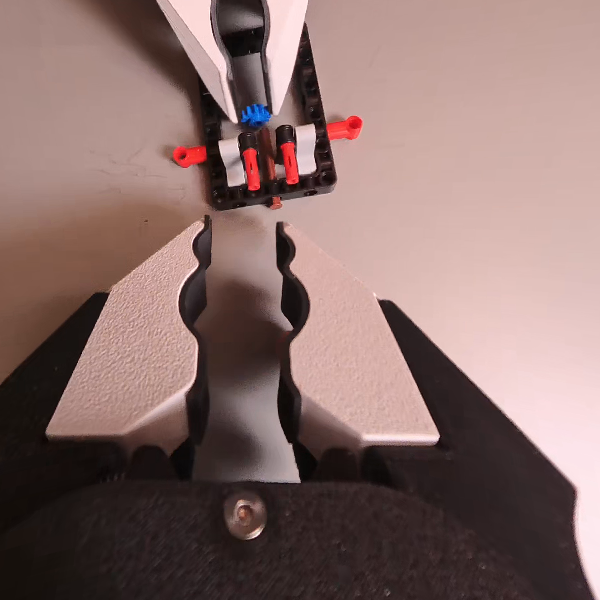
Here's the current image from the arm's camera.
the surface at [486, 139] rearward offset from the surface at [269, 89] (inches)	1.0
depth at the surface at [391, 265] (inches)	6.5
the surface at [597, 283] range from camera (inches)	6.6
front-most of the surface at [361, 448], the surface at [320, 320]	surface at [361, 448]
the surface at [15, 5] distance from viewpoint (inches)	6.6
